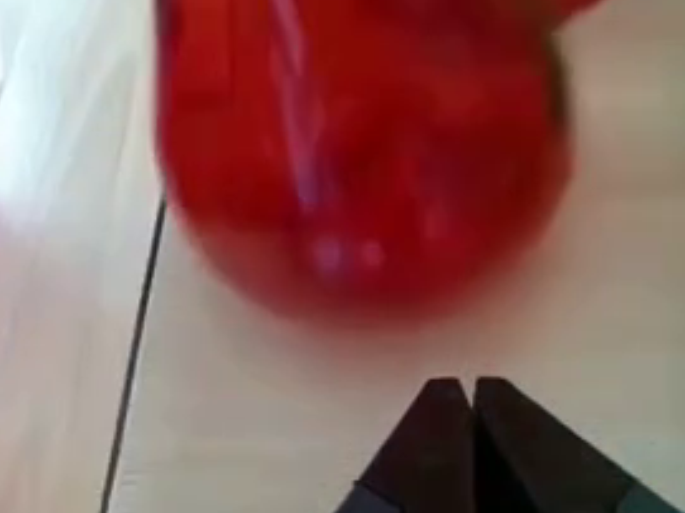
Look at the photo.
> Camera-to-point at (115, 145) range in millimeters? Number only.
244
> In this image, is the point at (529, 274) over 400 millimetres away from the camera?
no
> Need depth of the point at (671, 309) from the camera. (Unit: millimeters) Number only.
177
> Need depth of the point at (602, 294) from the camera. (Unit: millimeters) Number only.
184
